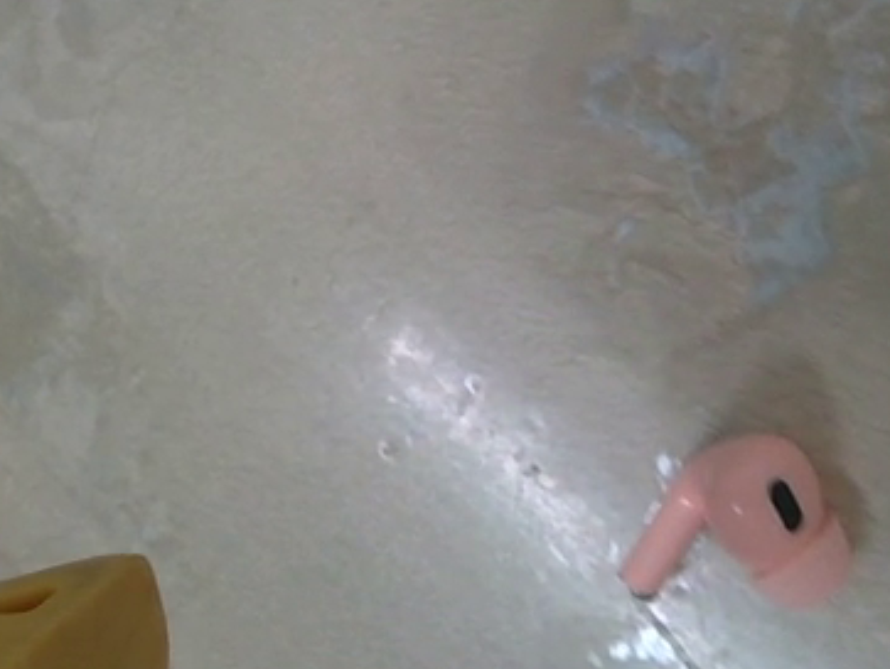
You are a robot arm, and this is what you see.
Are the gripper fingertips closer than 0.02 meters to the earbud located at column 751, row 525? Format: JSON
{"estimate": false}
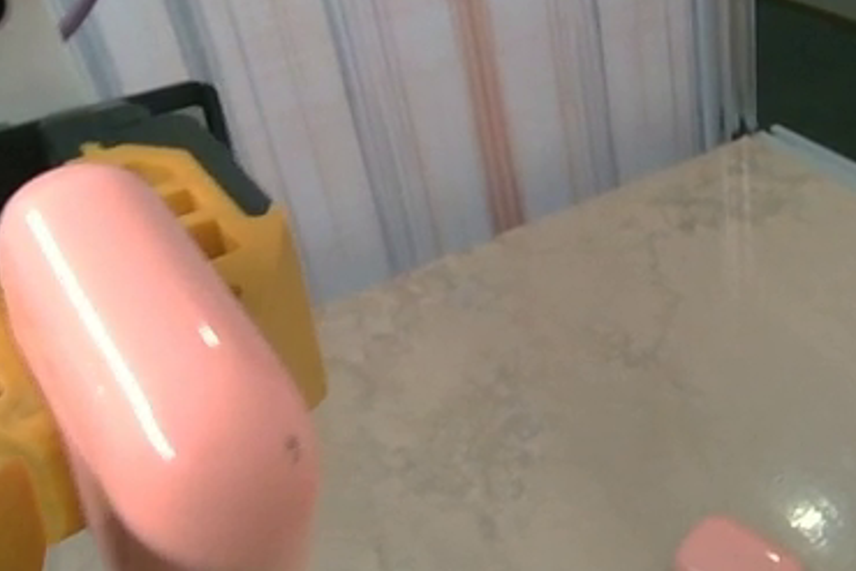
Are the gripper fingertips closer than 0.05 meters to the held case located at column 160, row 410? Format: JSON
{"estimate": true}
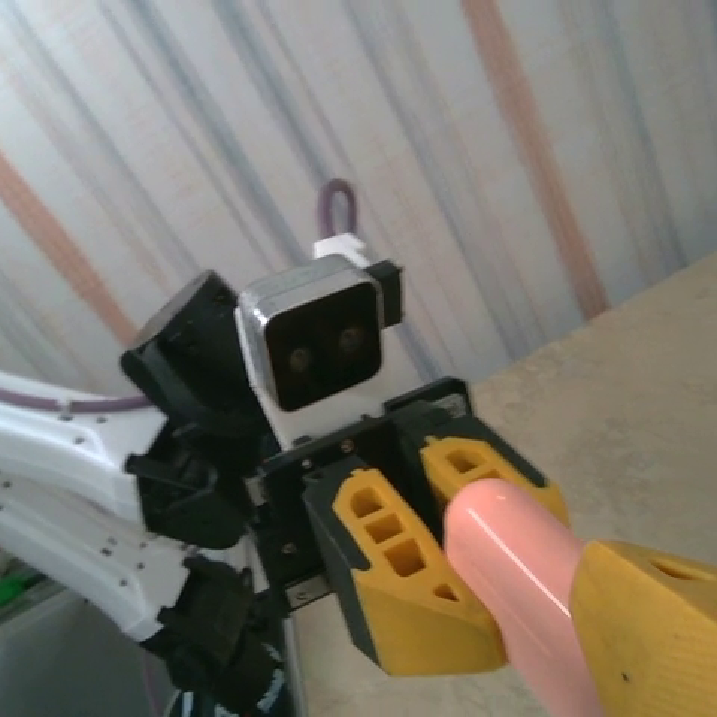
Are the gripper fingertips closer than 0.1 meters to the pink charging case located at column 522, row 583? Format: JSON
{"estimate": true}
